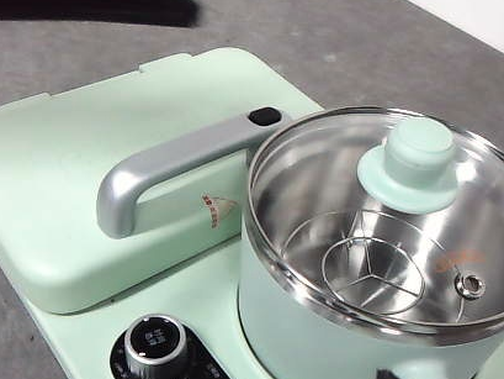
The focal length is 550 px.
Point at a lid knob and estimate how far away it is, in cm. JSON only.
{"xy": [409, 173], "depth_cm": 25.1}
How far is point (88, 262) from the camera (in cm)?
31.2
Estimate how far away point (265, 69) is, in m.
0.457
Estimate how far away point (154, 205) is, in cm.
32.8
